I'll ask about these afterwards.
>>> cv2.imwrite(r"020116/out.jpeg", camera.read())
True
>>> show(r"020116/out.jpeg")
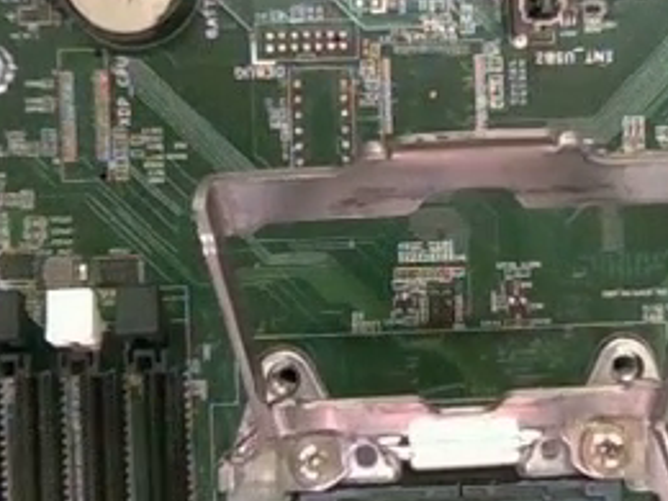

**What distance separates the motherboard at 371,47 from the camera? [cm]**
around 16.8cm

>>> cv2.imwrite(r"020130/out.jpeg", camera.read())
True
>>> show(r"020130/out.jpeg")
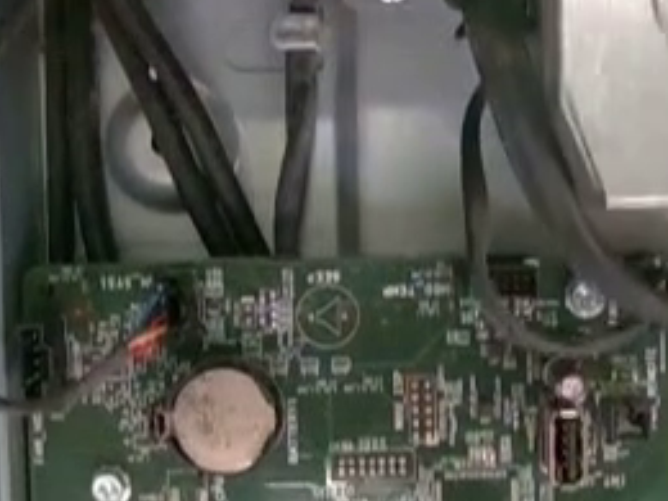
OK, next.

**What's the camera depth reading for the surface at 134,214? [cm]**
around 22.1cm

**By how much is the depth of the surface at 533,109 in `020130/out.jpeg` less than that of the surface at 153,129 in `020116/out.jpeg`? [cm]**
4.6cm

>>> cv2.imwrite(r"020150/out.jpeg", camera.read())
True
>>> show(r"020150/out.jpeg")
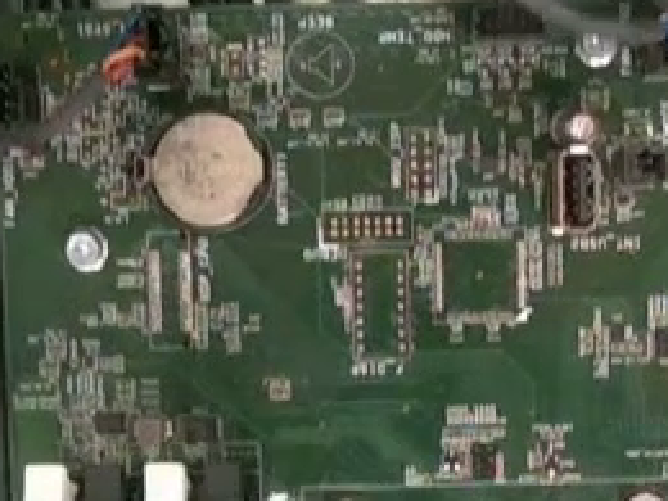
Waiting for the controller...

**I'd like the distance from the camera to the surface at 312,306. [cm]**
around 19.0cm

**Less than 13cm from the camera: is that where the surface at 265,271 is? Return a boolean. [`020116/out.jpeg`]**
false

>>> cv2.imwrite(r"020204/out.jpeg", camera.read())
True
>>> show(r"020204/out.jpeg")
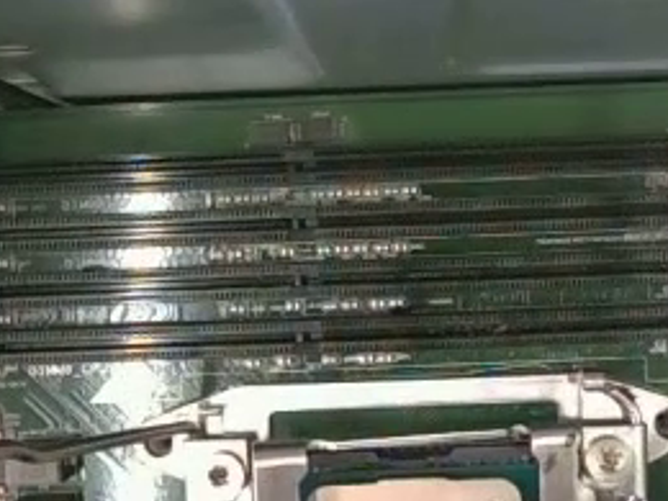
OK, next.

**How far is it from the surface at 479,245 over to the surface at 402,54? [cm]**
around 4.2cm

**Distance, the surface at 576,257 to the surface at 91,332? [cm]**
around 9.1cm

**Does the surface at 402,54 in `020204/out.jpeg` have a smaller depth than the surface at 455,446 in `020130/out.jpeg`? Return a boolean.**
true

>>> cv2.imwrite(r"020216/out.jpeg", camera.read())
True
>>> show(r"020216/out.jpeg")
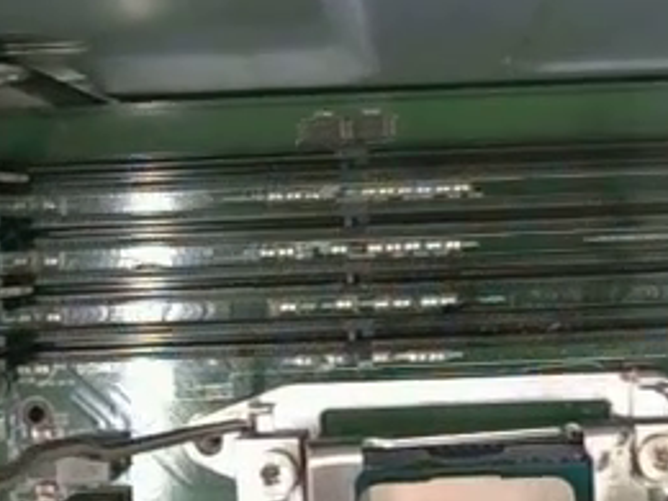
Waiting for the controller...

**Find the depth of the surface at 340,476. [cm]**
around 18.4cm

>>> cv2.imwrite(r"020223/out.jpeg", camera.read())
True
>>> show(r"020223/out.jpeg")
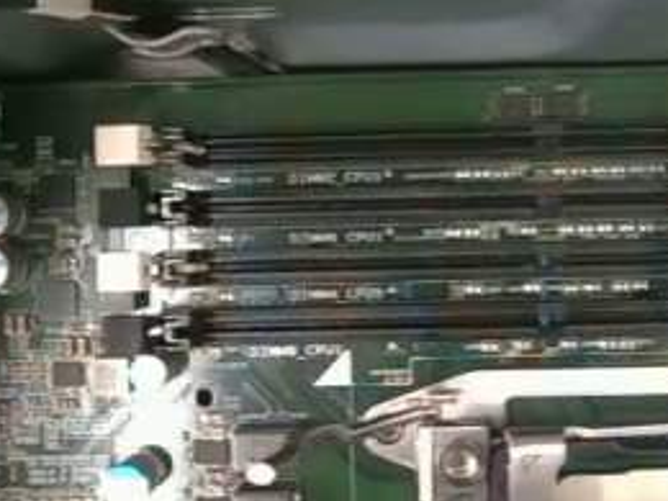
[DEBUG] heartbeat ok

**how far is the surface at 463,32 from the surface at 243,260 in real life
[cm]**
around 5.5cm

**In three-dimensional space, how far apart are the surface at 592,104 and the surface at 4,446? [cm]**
around 12.2cm

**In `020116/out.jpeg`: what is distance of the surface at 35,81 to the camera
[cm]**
around 17.2cm

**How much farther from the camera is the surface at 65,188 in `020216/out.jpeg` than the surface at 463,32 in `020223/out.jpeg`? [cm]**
2.8cm

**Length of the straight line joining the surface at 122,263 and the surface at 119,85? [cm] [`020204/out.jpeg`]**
around 3.3cm

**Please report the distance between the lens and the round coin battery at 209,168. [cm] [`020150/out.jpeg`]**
around 18.5cm

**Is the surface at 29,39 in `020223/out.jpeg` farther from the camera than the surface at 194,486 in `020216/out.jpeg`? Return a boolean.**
false

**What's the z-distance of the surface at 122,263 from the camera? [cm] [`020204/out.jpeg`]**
around 19.3cm

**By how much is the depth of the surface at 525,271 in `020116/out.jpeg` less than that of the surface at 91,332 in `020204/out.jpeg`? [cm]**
2.8cm

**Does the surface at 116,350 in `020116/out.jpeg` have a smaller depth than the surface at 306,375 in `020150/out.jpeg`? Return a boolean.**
true

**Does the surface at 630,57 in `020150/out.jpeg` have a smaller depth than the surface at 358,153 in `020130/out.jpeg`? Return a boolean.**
true

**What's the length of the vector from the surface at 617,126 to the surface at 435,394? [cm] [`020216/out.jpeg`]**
around 6.0cm

